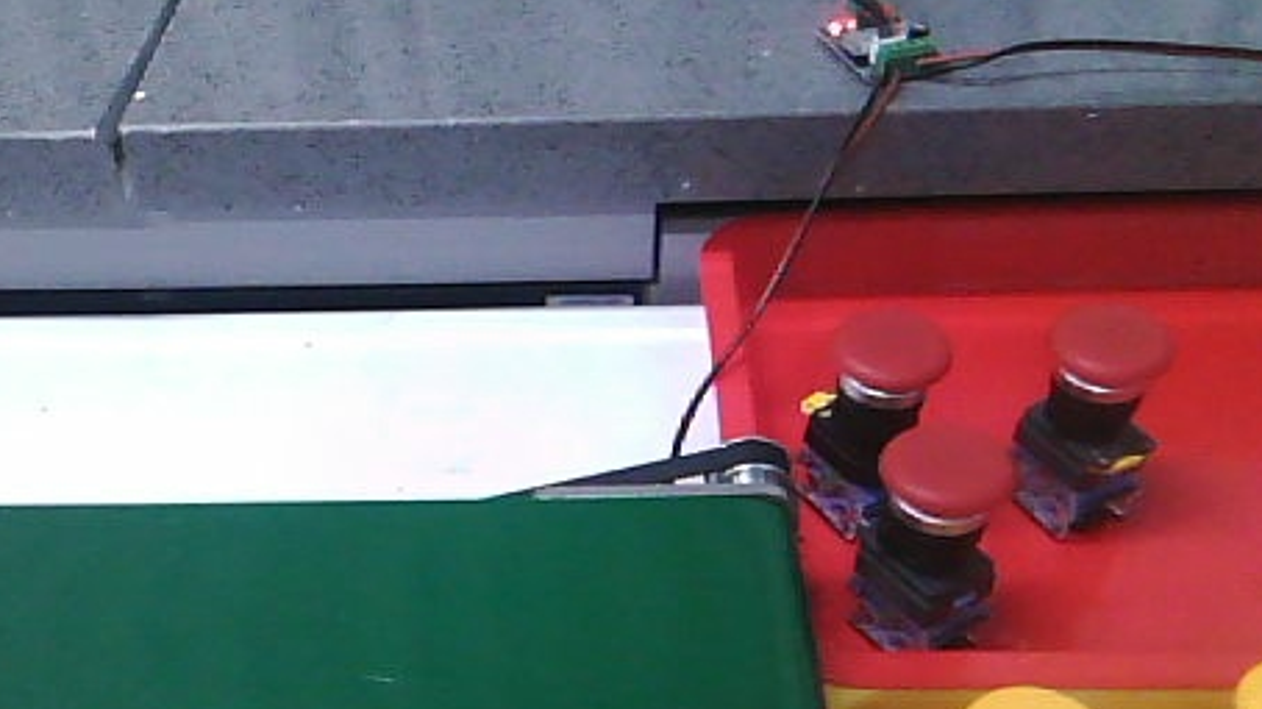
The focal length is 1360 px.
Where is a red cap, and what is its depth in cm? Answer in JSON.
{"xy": [890, 348], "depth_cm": 44.1}
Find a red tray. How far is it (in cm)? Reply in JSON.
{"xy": [1224, 571], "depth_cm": 46.0}
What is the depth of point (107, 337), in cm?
61.0
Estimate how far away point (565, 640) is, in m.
0.376
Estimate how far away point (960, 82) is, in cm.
52.6
